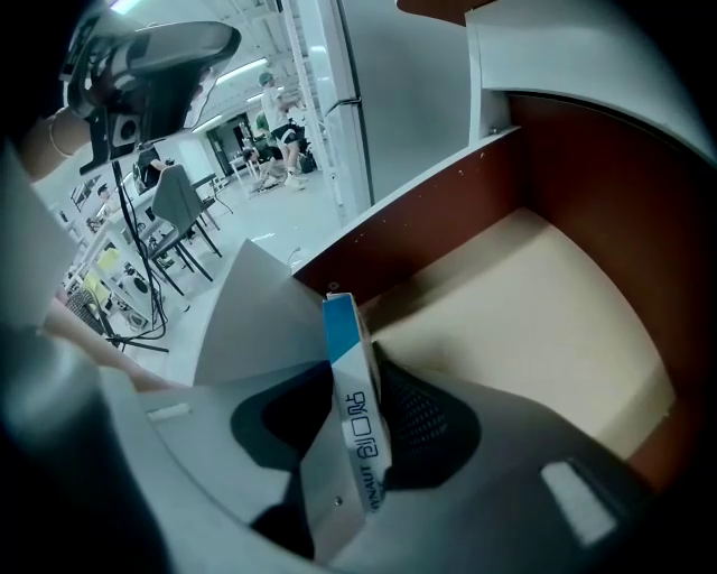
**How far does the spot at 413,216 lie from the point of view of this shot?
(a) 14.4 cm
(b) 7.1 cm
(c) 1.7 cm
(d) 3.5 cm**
a

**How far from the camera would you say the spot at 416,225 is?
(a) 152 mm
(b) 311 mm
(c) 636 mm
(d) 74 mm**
a

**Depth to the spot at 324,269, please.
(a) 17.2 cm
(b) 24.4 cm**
a

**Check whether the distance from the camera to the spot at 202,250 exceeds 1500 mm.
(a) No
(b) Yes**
b

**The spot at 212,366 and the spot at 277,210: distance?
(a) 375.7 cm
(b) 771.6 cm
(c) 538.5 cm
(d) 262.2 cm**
d

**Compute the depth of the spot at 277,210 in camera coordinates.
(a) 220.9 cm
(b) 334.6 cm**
a

